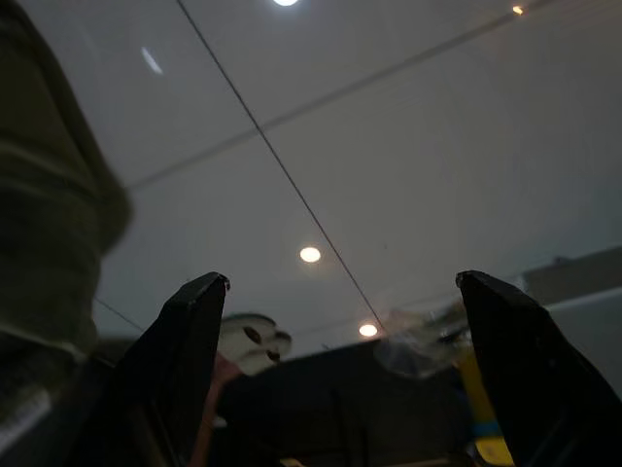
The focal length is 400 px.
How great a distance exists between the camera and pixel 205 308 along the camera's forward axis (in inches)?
3.54

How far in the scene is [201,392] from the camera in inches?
3.32

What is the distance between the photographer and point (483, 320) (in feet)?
0.318

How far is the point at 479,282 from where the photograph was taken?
0.328ft

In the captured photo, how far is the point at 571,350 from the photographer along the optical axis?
0.237 feet
